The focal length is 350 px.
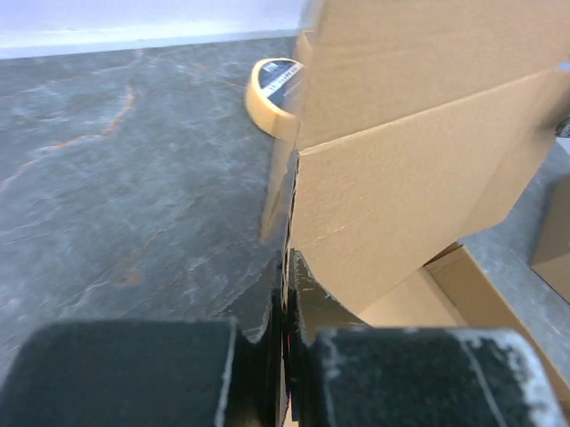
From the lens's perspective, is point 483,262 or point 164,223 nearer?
point 164,223

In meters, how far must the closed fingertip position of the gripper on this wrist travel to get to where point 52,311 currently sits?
0.221

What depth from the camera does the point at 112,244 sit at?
0.305 m

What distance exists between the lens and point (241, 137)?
1.363 feet

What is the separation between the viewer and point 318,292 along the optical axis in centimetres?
9.8

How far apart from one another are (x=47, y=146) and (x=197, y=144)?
140 mm

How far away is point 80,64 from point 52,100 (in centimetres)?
6.1

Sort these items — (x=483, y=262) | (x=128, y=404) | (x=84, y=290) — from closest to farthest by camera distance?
(x=128, y=404)
(x=84, y=290)
(x=483, y=262)

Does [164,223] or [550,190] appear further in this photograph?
[550,190]

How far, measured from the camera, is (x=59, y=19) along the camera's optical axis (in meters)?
0.377

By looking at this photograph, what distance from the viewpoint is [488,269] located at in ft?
1.524

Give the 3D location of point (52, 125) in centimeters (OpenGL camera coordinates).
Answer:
(-23.1, 8.6, -33.5)

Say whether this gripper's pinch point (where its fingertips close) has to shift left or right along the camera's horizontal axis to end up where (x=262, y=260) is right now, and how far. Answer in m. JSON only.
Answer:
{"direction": "left", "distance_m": 0.026}

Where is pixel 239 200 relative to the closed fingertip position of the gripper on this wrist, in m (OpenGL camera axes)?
(-0.052, 0.034, -0.224)

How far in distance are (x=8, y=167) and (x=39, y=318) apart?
13.9 cm

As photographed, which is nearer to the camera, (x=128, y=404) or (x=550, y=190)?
(x=128, y=404)

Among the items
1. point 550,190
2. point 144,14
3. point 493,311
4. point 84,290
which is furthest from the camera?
point 550,190

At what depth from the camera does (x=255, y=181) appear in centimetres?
39.2

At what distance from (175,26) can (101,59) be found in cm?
11.3

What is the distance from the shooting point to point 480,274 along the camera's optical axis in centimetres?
36.7

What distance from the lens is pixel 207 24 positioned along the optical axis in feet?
1.579

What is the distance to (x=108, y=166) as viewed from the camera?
0.336 m

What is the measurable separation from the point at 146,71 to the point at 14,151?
169 millimetres

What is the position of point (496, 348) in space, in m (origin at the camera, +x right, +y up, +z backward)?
(0.019, -0.012, -0.032)

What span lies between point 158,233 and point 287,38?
38.4cm

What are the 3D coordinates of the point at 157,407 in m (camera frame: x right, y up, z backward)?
(-0.011, -0.016, -0.029)

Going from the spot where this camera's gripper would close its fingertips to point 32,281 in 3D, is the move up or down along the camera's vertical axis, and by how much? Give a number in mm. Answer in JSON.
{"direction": "down", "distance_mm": 33}
